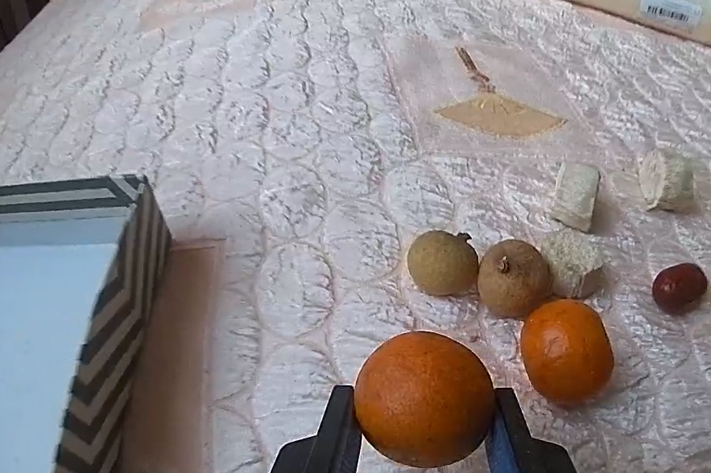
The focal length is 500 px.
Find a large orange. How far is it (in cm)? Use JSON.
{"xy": [424, 393], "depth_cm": 10.1}
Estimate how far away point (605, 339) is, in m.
0.152
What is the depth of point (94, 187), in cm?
15.9
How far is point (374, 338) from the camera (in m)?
0.173
